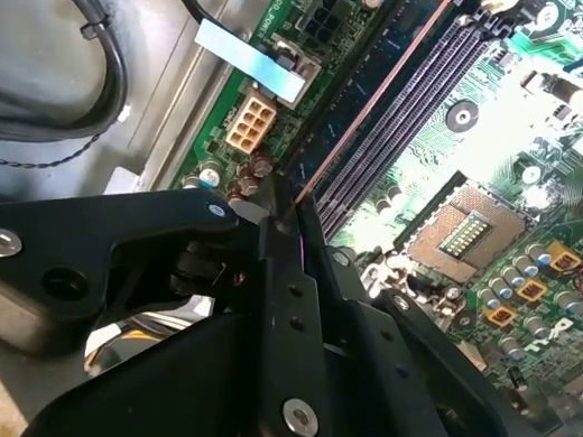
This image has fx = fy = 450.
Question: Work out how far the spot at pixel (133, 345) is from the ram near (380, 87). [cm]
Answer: Around 18.0 cm.

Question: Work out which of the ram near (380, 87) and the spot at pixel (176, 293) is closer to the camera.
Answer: The spot at pixel (176, 293).

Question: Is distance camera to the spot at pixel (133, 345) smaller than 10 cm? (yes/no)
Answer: No.

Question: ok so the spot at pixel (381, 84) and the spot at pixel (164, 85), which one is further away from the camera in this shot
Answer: The spot at pixel (164, 85).

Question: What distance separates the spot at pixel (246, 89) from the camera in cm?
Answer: Around 15.3 cm.

